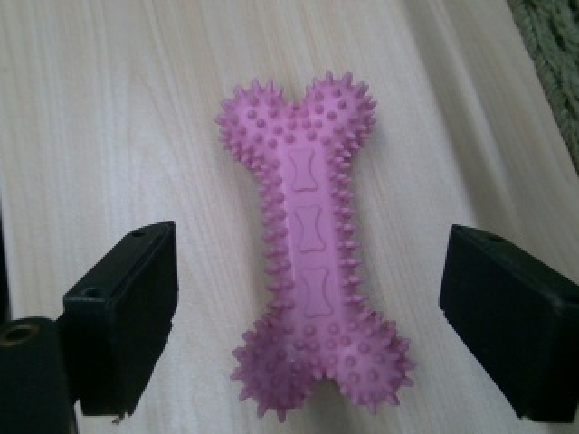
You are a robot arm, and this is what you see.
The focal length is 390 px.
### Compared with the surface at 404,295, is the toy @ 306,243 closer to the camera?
yes

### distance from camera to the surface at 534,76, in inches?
roughly 6.7 inches

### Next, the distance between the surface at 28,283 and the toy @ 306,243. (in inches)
roughly 4.7 inches

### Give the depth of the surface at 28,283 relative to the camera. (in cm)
roughly 15.7 centimeters

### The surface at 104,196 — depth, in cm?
roughly 16.4 centimeters

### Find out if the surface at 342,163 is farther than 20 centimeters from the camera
no

